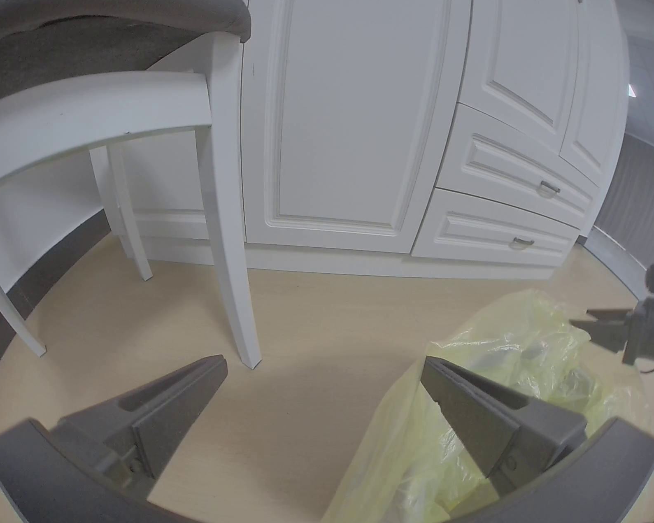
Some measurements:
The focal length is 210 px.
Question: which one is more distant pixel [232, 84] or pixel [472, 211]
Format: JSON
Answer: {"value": "pixel [472, 211]"}

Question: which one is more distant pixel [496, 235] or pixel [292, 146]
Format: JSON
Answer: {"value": "pixel [496, 235]"}

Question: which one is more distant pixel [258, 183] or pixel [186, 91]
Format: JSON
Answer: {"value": "pixel [258, 183]"}

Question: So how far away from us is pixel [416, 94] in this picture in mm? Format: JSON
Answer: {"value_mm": 308}

